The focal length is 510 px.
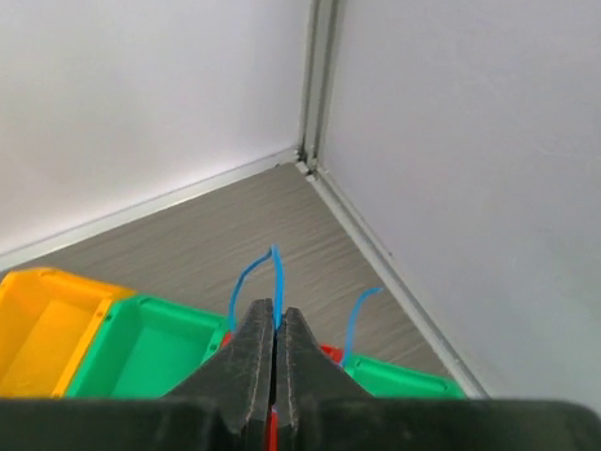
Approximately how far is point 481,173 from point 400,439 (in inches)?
19.38

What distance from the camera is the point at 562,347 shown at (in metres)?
0.473

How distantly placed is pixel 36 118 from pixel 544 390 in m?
0.600

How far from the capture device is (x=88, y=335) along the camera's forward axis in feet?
1.585

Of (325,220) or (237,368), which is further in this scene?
(325,220)

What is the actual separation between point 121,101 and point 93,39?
8.0 cm

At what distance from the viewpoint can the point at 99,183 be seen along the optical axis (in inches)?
25.16

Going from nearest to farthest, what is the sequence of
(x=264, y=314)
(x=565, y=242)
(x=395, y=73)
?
1. (x=264, y=314)
2. (x=565, y=242)
3. (x=395, y=73)

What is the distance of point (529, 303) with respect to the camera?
49.3cm

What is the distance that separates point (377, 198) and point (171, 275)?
0.936 feet

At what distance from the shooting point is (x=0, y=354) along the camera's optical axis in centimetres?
51.5

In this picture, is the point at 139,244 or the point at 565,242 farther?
the point at 139,244

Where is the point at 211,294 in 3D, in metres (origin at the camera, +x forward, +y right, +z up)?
(0.610, -0.108, -0.084)

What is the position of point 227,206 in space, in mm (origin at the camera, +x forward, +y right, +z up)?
(694, -100, 25)

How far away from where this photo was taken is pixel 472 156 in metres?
0.496

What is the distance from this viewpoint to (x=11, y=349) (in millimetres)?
530

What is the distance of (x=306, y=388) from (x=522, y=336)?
494mm

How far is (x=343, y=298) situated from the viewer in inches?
24.35

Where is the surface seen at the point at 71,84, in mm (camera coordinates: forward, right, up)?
(528, -239, 146)

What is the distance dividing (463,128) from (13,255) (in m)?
0.552

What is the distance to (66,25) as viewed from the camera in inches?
19.03

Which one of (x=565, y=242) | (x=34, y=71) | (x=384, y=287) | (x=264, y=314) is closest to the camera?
(x=264, y=314)

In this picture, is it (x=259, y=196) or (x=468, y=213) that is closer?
(x=468, y=213)
